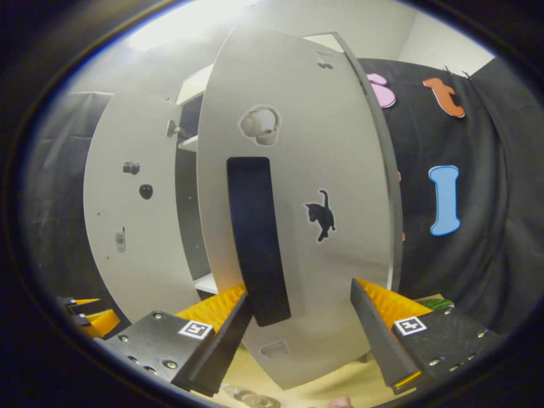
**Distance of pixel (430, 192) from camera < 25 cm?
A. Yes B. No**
B

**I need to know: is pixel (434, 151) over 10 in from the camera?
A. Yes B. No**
A

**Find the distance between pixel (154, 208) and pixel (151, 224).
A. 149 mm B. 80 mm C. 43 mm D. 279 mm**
C

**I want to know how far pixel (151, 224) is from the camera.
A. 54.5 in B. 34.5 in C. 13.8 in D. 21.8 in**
C

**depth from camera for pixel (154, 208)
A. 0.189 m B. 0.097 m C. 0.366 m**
C

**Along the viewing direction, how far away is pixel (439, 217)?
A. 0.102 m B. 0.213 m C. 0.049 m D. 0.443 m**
D

